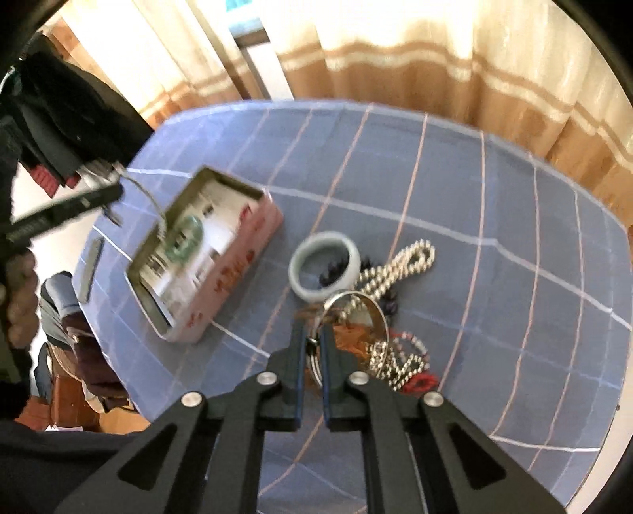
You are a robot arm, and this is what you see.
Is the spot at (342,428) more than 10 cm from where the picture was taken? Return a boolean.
False

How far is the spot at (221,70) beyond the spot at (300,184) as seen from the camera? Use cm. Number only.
26.9

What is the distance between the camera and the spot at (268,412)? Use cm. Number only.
6.6

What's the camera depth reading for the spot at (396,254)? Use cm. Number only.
23.1

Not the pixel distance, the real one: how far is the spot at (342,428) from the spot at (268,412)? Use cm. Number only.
2.5

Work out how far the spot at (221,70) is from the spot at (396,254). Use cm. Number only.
82.3

